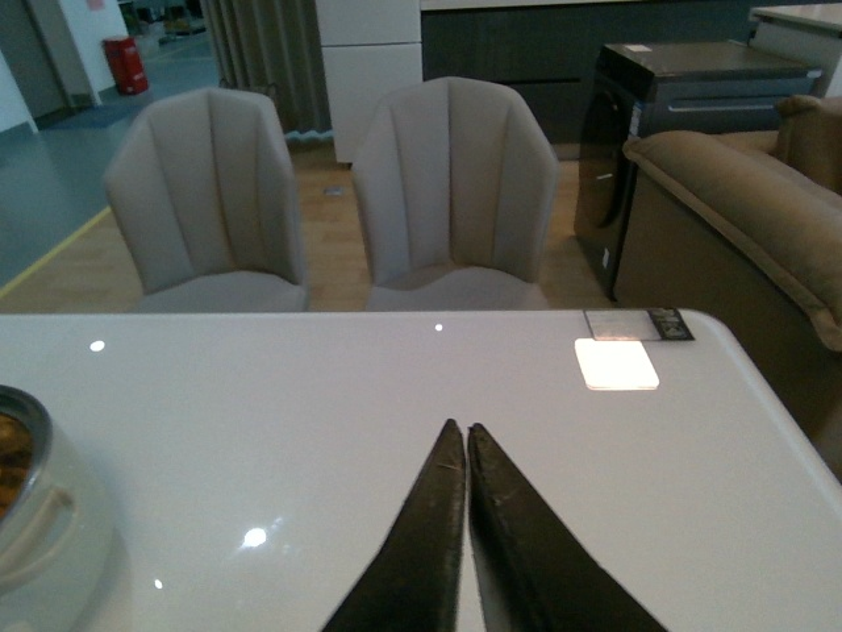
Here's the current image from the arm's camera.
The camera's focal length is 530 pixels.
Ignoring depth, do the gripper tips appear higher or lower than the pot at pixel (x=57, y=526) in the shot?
higher
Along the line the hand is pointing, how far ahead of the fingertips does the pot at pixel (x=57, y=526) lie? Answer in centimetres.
16.9 cm
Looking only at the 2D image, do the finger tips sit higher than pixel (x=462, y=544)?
yes
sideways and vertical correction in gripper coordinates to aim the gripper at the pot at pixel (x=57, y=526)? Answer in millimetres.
266 mm left and 239 mm down
